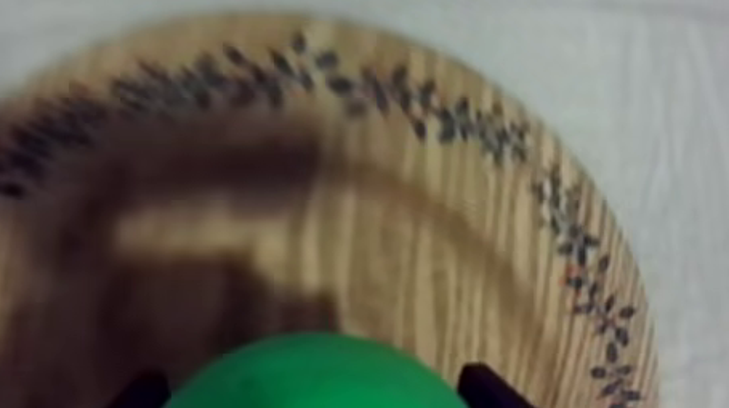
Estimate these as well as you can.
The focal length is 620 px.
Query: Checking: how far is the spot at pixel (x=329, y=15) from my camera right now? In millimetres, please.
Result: 218
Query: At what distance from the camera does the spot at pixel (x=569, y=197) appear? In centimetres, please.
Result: 23.8
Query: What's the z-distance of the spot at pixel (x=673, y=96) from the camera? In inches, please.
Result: 10.5
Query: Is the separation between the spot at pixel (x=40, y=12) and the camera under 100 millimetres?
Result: No.
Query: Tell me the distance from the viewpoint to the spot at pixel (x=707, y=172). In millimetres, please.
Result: 269
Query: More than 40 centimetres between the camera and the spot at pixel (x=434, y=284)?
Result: No.
